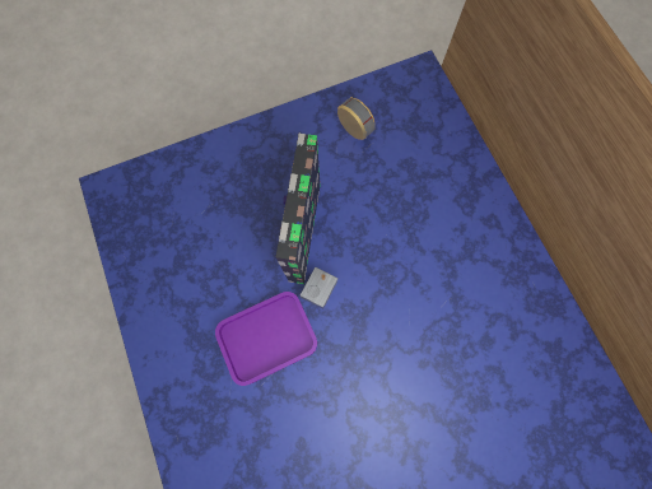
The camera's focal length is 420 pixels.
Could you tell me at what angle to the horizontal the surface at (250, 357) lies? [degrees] 0°.
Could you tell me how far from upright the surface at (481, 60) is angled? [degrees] 0°.
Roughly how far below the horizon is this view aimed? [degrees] 74°.
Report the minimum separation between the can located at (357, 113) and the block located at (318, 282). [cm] 29.1 cm.
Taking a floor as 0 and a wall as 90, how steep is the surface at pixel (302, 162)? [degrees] 0°.
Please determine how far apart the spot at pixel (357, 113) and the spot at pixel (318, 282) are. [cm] 34.3 cm.
